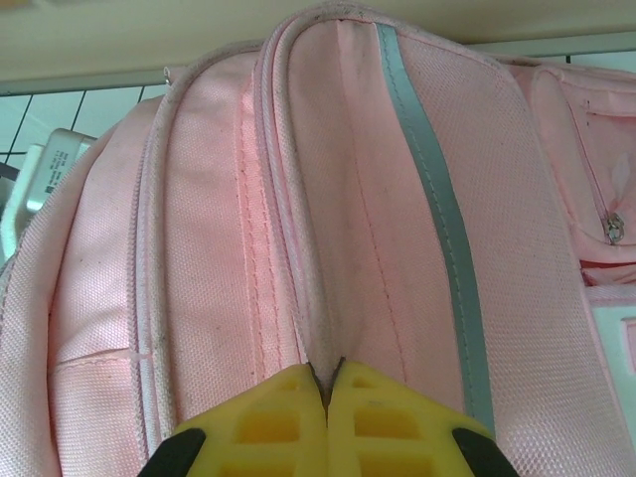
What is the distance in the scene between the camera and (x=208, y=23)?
44.8 cm

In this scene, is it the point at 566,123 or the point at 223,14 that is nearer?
the point at 566,123

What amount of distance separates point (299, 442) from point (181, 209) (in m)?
0.09

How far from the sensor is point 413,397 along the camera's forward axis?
72 millimetres

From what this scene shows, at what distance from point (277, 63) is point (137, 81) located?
1.624ft

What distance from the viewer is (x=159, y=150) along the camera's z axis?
137mm

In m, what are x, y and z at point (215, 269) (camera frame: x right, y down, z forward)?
(-0.033, 0.009, 0.125)

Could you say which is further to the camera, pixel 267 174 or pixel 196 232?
pixel 196 232

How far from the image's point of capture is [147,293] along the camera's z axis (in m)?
0.12

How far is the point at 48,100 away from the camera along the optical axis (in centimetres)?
56.3

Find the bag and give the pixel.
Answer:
(397, 228)

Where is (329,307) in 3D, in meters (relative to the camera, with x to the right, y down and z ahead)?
(0.003, 0.016, 0.094)

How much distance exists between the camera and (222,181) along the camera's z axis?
135 mm

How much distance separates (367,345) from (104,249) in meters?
0.10

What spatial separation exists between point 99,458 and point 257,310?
65 mm

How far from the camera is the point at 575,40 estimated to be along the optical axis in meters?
0.39

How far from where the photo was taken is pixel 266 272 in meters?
0.12

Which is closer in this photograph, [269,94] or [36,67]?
[269,94]
